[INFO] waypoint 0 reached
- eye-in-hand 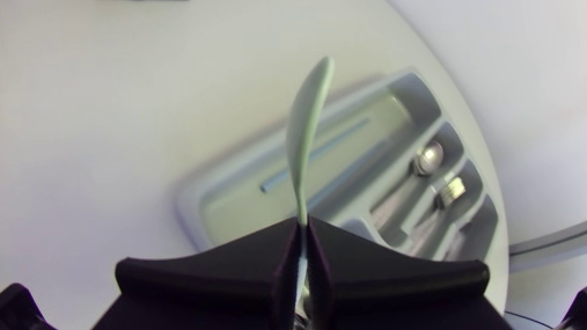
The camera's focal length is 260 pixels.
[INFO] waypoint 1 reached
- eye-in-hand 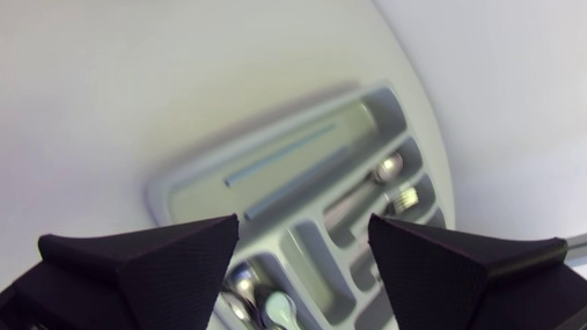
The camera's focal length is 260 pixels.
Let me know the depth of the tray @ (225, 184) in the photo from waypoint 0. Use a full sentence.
In camera coordinates, the tray @ (225, 184) in the photo from waypoint 0 has a depth of 0.204 metres.
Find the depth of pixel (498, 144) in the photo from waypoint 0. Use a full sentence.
The photo places pixel (498, 144) in the photo from waypoint 0 at a depth of 0.545 metres.
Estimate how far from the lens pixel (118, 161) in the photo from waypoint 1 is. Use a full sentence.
The z-distance from the camera to pixel (118, 161) in the photo from waypoint 1 is 0.191 metres.
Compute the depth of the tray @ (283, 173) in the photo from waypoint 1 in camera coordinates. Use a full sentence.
Relative to the camera, the tray @ (283, 173) in the photo from waypoint 1 sits at a depth of 0.288 metres.
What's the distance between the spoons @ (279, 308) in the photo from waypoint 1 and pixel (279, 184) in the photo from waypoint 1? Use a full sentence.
The vector from the spoons @ (279, 308) in the photo from waypoint 1 to pixel (279, 184) in the photo from waypoint 1 has a length of 0.129 metres.
